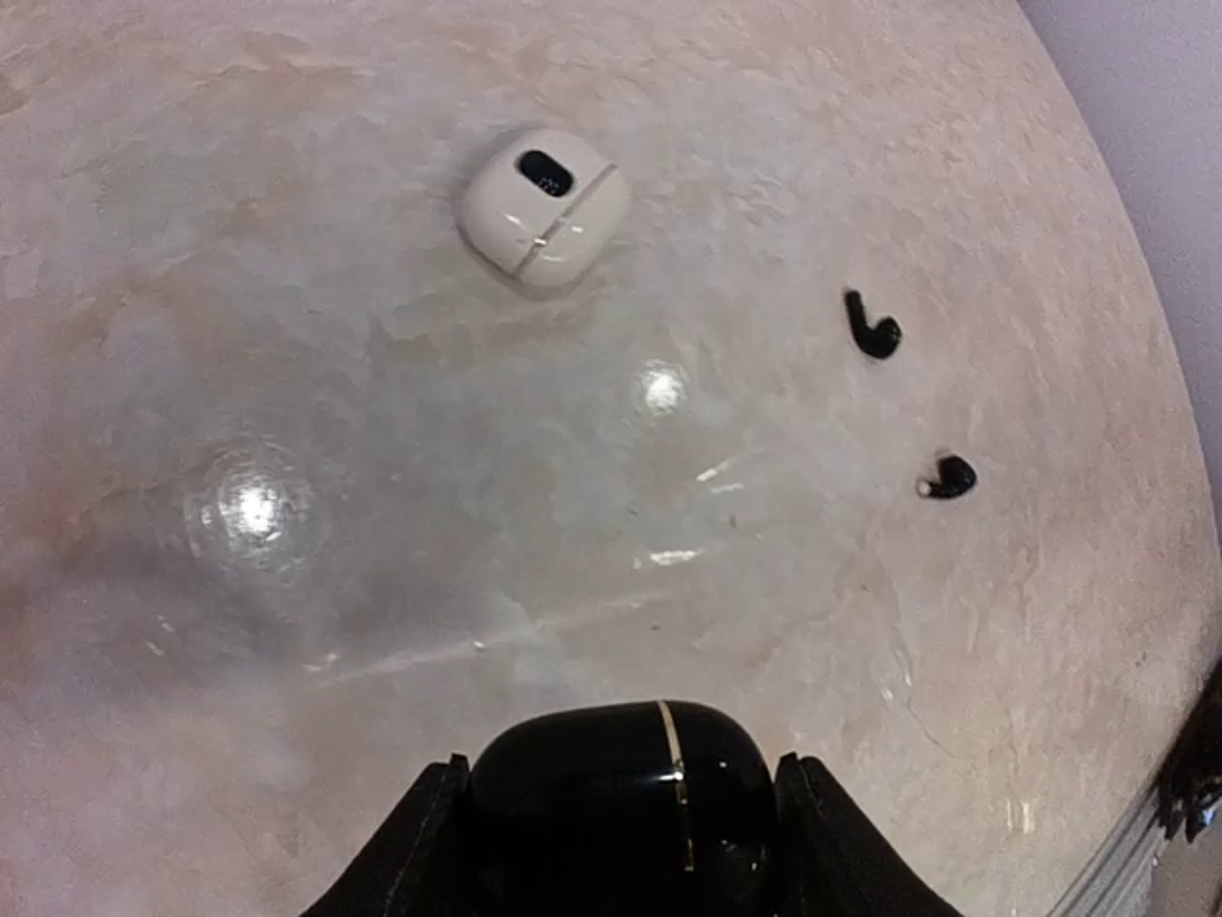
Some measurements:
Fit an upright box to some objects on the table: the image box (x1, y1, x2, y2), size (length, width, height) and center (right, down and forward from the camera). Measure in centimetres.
white earbud case: [458, 128, 630, 288], [4.8, 4.3, 2.5], [-2.3, -7.6, 20.1] cm

